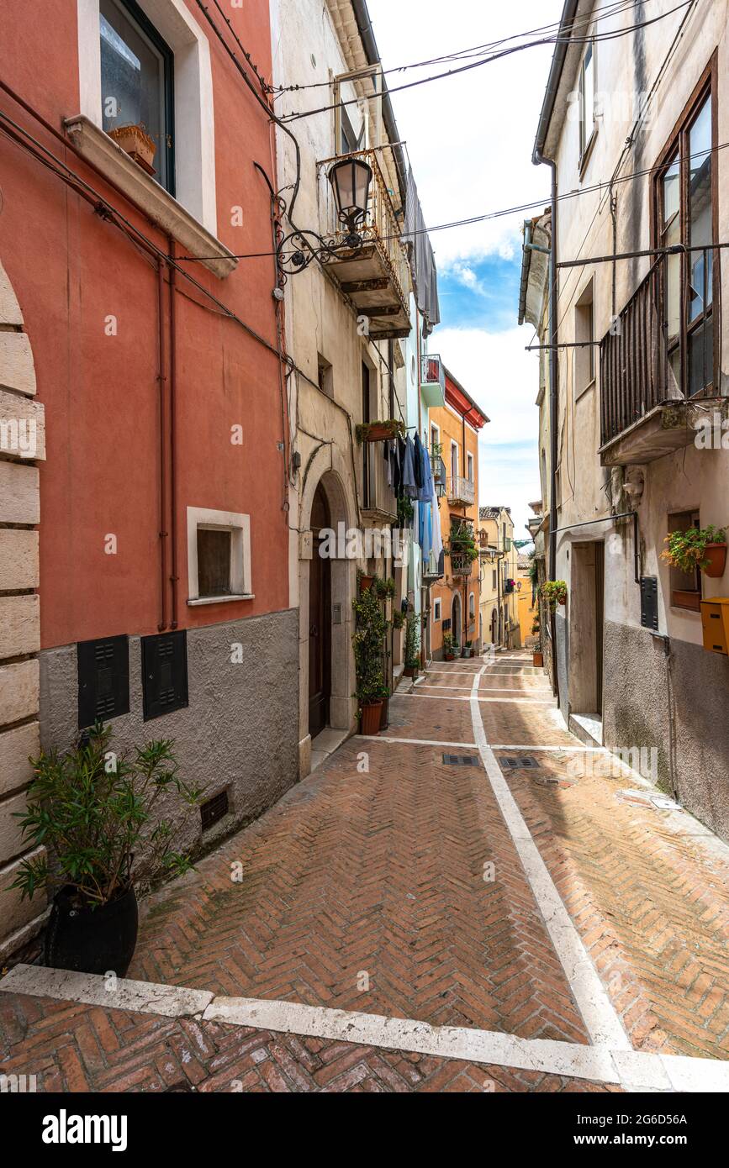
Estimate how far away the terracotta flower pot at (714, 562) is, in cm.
468.8
